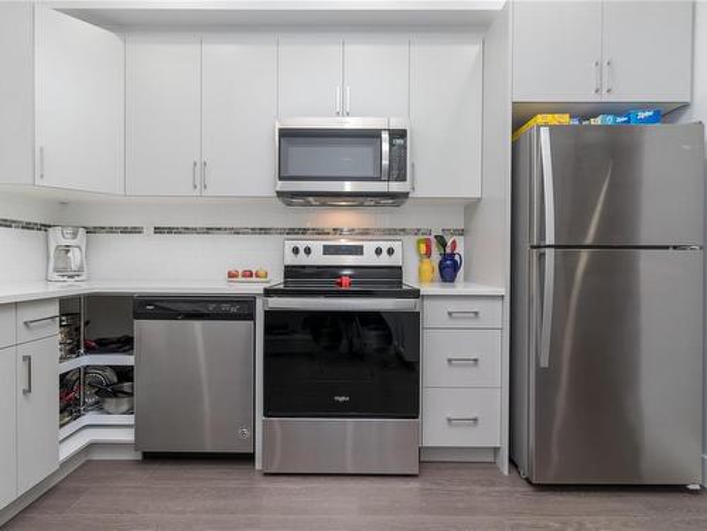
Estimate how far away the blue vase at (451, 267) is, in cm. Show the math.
Edge pixels: (449, 252), (449, 283)
Actual span ≈ 17.9 cm
Span in the image = 283 − 252 = 31 px
Focal length ≈ 510 px
Distance = focal length × actual span / span in the image = 510 × 17.9 / 31 = 294.5 cm
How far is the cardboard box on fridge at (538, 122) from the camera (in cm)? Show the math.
Edge pixels: (512, 133), (570, 115)
Actual span ≈ 28.7 cm
Span in the image = √((570 − 512)² + (133 − 115)²) = 61 px
Distance = focal length × actual span / span in the image = 510 × 28.7 / 61 = 240.0 cm
